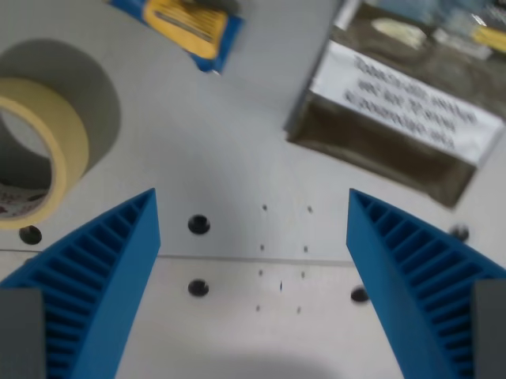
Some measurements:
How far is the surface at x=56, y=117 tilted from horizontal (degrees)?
90 deg
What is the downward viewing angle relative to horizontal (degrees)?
67 deg
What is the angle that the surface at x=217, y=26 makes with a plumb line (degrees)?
57 deg
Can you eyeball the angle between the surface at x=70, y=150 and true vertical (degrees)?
2 deg
